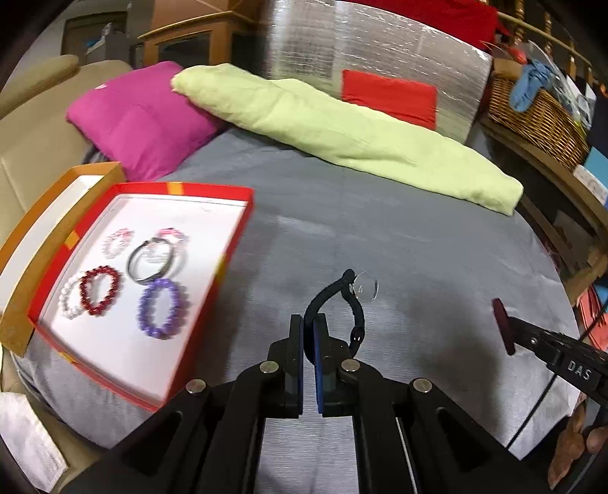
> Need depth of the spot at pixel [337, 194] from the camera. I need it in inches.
14.5 inches.
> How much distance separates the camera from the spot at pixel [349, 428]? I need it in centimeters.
15.0 centimeters.
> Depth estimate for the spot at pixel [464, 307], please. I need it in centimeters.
23.7 centimeters.
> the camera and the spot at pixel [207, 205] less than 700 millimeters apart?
Yep.
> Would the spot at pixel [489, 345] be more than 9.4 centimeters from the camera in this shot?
Yep.
